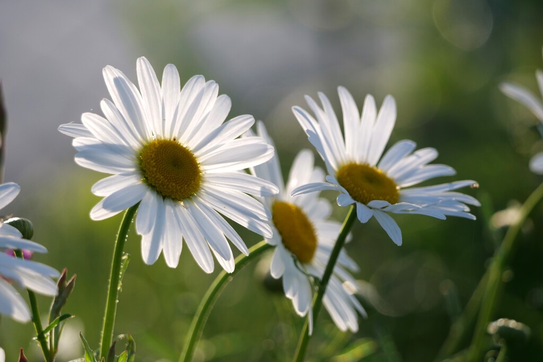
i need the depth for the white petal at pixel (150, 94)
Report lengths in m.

Around 0.200 m.

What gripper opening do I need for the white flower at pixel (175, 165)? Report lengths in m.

0.053 m, roughly.

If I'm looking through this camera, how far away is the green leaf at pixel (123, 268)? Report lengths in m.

About 0.184 m from the camera.

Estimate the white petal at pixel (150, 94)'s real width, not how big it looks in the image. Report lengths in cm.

I'd put it at 0.5 cm.

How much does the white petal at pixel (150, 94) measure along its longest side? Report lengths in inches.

0.7 in, roughly.

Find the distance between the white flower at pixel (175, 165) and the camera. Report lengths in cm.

About 20.1 cm from the camera.

